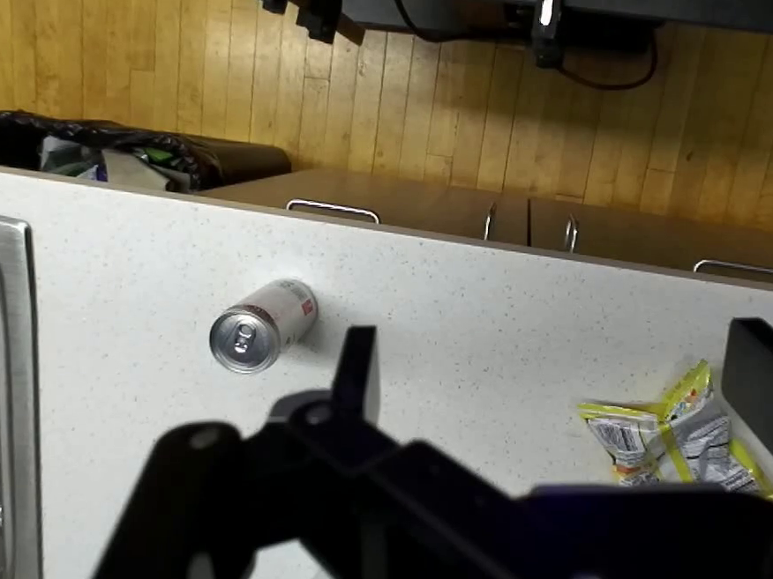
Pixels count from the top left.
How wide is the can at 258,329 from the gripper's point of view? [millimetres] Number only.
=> 51
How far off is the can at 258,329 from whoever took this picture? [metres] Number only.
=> 0.501
